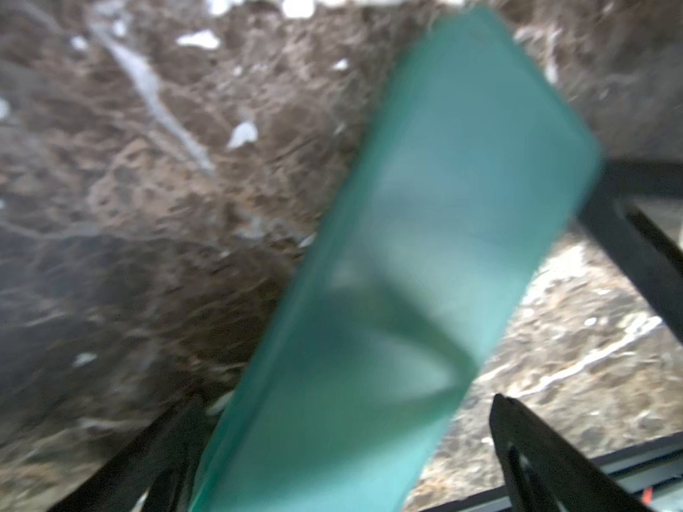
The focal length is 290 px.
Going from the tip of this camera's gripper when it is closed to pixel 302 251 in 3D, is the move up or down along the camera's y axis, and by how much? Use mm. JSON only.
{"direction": "up", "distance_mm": 50}

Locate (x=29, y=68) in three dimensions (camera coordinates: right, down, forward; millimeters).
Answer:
(-70, -39, 66)

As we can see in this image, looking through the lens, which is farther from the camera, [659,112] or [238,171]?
[659,112]

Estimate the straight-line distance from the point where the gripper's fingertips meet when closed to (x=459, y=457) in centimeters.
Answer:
9.2

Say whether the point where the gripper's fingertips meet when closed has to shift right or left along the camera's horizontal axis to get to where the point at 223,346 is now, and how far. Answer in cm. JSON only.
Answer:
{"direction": "left", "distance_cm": 4.3}

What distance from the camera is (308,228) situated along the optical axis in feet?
0.307

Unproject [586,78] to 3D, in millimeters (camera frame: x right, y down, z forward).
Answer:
(97, -66, 107)

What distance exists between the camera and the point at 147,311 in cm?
8.7

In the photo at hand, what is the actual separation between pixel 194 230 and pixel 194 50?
0.043 m

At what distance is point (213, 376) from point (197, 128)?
7.3 cm

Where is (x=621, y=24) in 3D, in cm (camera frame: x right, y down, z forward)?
(10.9, -8.5, 10.5)

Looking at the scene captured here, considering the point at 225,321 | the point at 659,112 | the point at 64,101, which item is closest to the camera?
the point at 64,101

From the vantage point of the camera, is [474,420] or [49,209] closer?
[49,209]

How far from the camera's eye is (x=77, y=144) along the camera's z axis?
7.2 centimetres

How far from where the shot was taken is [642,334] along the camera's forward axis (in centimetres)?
16.7

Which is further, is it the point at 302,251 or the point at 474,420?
the point at 474,420

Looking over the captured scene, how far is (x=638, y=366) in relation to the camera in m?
0.177

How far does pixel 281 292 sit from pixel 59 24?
8.0 centimetres

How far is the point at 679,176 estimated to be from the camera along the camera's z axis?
7.1 cm

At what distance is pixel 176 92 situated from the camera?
0.074m

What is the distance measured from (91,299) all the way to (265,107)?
0.227 feet

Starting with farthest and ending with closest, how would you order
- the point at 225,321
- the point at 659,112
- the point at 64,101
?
the point at 659,112 → the point at 225,321 → the point at 64,101

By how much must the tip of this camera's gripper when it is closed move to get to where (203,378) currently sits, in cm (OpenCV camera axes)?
(-5.0, -1.0, 0.2)

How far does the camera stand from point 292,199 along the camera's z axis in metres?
0.090

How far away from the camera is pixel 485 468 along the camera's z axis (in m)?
0.158

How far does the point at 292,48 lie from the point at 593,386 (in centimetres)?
22.6

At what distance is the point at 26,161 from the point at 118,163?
18mm
